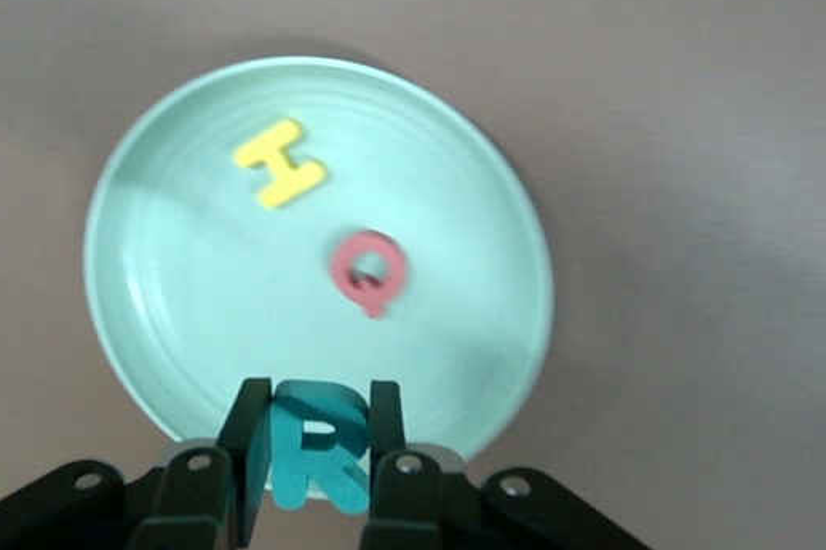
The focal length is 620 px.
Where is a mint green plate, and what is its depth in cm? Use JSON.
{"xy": [213, 293], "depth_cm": 29.2}
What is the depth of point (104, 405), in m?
0.324
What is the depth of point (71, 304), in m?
0.311
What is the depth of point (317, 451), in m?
0.154
